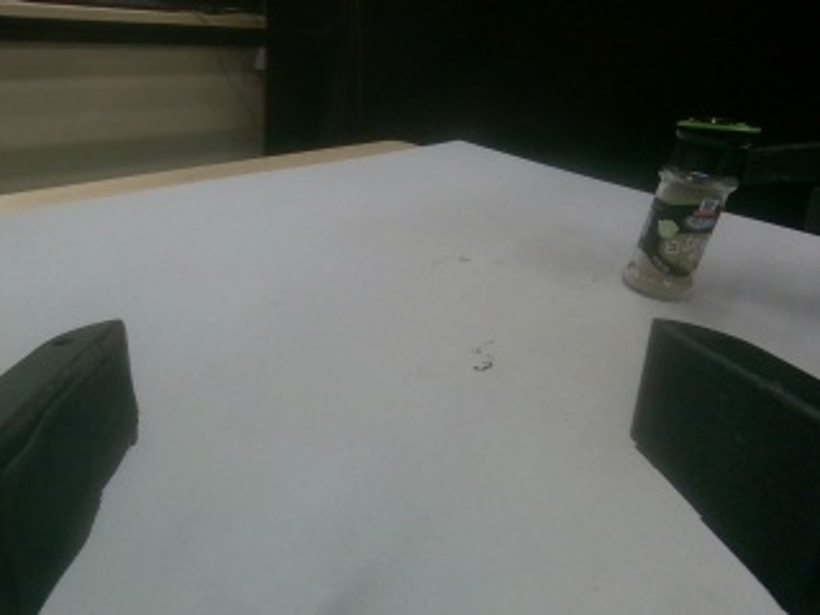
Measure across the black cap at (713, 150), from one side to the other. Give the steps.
Real size ≈ 3.2 cm
Edge pixels: (709, 172), (720, 119)
Size in pixels = sqrt((720 - 709)^2 + (172 - 119)^2) = 54 px
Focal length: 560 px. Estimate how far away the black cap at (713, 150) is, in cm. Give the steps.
Depth = focal length * real size / size in pixels = 560 * 3.2 / 54 = 33.2 cm
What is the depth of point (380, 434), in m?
0.222
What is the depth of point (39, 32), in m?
1.285
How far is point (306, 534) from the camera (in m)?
0.177
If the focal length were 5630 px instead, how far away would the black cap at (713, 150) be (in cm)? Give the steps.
Depth = focal length * real size / size in pixels = 5630 * 3.2 / 54 = 333.6 cm
